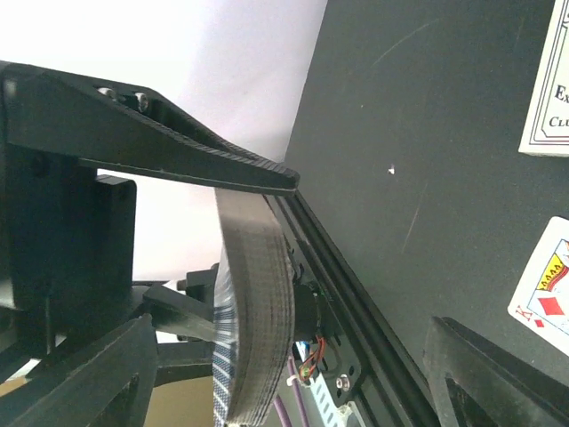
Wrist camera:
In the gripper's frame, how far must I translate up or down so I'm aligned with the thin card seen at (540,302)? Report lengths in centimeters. Down by 5.2 centimeters
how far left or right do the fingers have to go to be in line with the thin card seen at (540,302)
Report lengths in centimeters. Right by 13.6 centimeters
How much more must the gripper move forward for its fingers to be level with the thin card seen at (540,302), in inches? Roughly 3.1 inches
